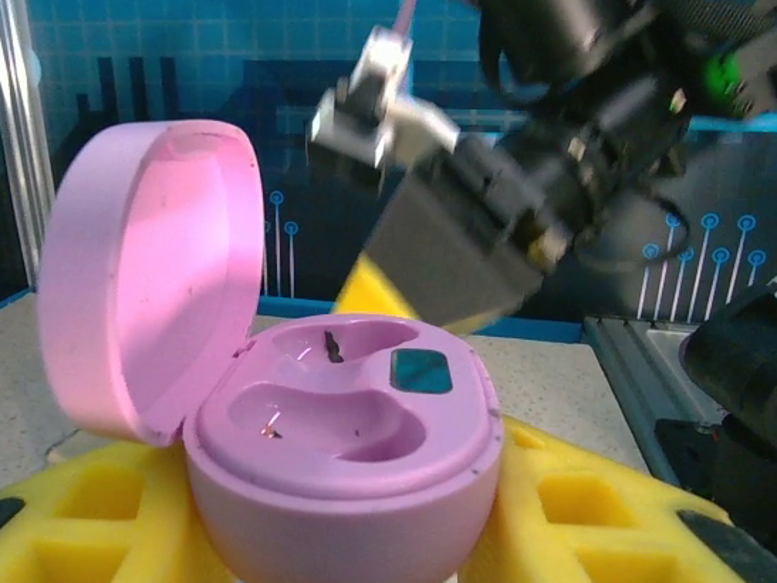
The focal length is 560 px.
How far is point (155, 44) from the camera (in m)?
0.675
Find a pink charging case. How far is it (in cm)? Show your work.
Location: (347, 472)
Endpoints: (61, 187), (461, 562)
Apparent span = √((461 − 61)² + (562 − 187)²) = 548 px
Real span ≈ 5.9 cm
Depth = focal length × real span ÷ apparent span = 560 × 5.9 ÷ 548 = 6.0 cm
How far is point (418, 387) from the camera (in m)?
0.074
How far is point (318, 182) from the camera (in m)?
0.687
